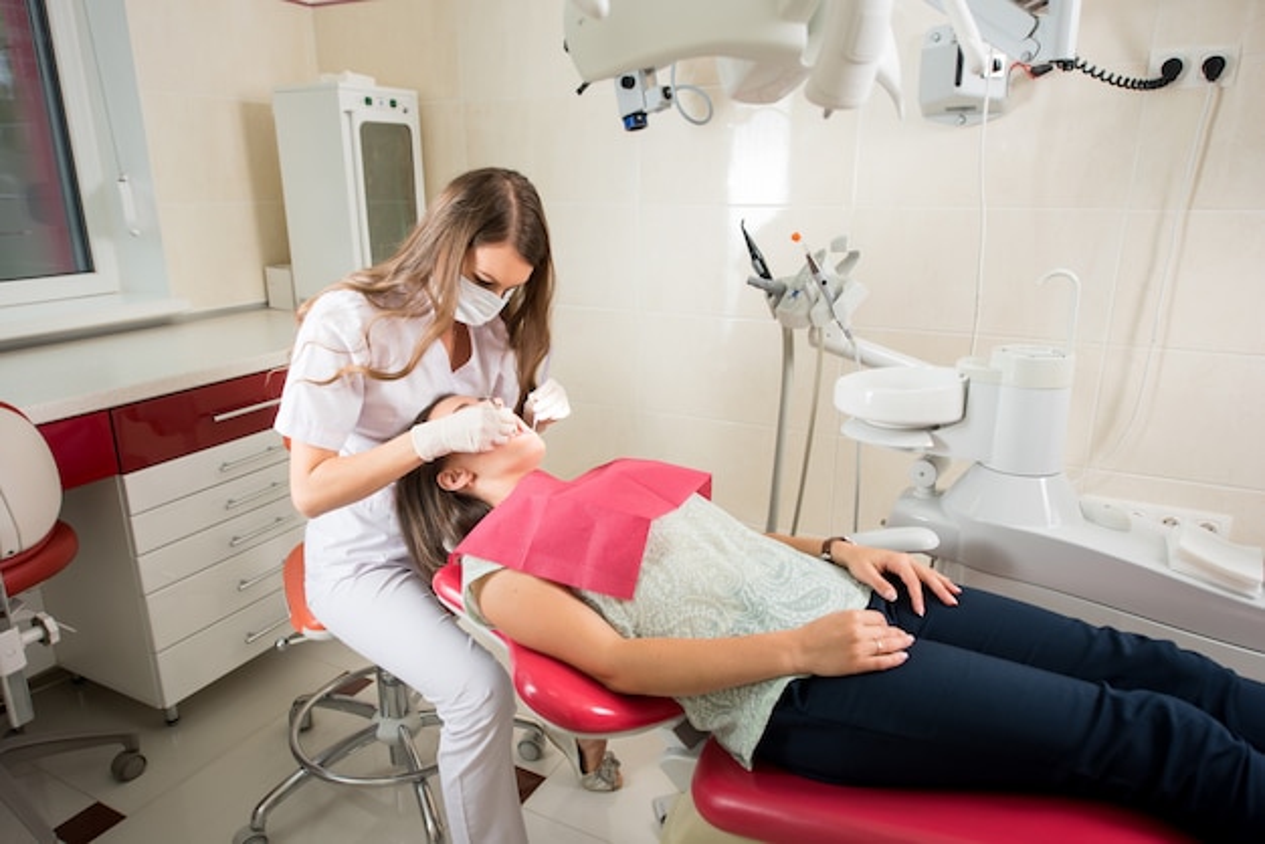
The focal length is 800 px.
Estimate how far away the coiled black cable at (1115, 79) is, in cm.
166.1
